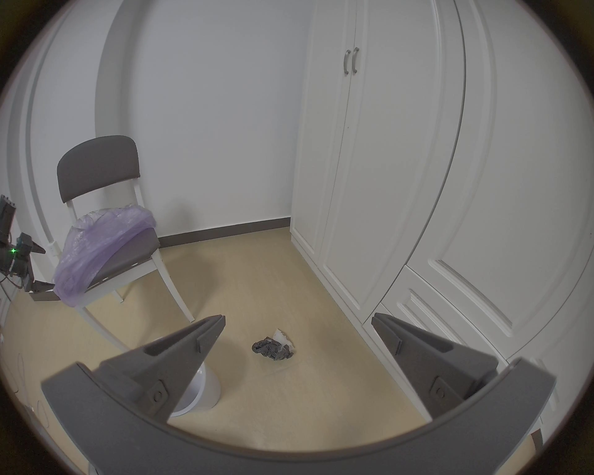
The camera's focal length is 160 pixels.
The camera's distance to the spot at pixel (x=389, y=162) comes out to forty centimetres.
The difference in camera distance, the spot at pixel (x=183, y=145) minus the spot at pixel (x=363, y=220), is twenty centimetres.
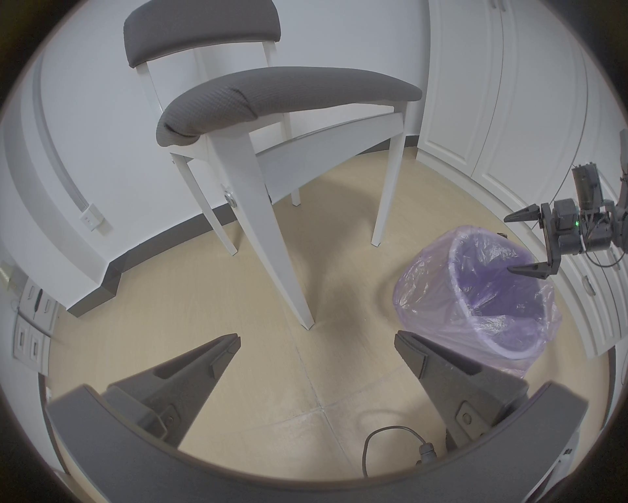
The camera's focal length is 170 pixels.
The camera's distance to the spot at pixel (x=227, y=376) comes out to thirty-three centimetres.
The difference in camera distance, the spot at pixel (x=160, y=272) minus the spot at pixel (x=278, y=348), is eighteen centimetres.
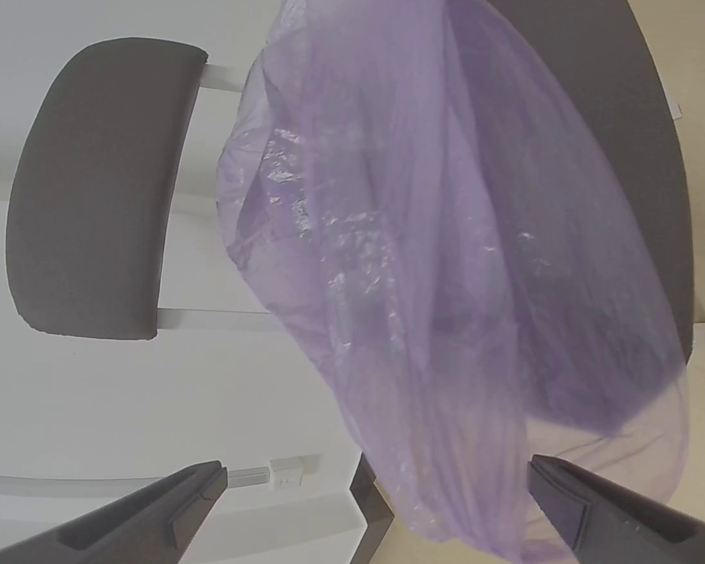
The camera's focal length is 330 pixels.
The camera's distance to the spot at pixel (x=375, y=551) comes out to ninety-two centimetres.
